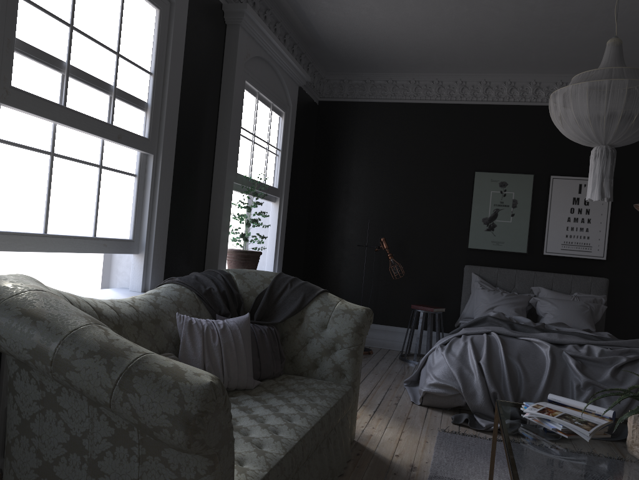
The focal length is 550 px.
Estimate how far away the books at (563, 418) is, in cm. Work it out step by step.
Edges: (529, 407), (594, 427)
Actual size ≈ 33.5 cm
Apparent size = √((594 - 529)² + (427 - 407)²) = 68 px
Distance from the camera = focal length · actual size / apparent size = 550 · 33.5 / 68 = 271.0 cm
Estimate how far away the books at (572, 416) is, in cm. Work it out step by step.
Edges: (529, 406), (600, 425)
Actual size ≈ 36.5 cm
Apparent size = √((600 - 529)² + (425 - 406)²) = 73 px
Distance from the camera = focal length · actual size / apparent size = 550 · 36.5 / 73 = 275.0 cm
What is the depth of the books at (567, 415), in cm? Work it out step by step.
Edges: (526, 406), (607, 429)
Actual size ≈ 40.6 cm
Apparent size = √((607 - 526)² + (429 - 406)²) = 84 px
Distance from the camera = focal length · actual size / apparent size = 550 · 40.6 / 84 = 265.8 cm
